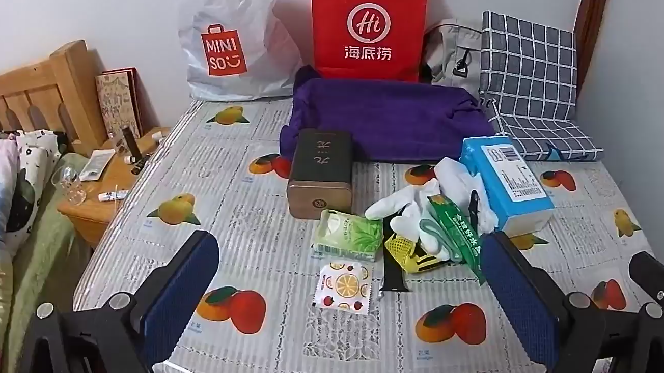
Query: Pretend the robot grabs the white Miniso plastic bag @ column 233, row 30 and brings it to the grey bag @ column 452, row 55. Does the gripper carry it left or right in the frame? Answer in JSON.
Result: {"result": "right"}
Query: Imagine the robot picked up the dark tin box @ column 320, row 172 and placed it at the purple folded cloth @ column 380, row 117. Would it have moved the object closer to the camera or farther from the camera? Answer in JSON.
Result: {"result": "farther"}
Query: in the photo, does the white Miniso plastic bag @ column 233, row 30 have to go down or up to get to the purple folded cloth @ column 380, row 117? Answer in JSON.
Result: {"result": "down"}
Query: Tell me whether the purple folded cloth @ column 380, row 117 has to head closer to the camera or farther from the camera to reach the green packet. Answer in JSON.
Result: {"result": "closer"}
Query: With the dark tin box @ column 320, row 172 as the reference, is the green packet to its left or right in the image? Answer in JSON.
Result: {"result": "right"}
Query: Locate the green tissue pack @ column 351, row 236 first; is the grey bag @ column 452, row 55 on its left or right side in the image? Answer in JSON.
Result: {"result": "right"}
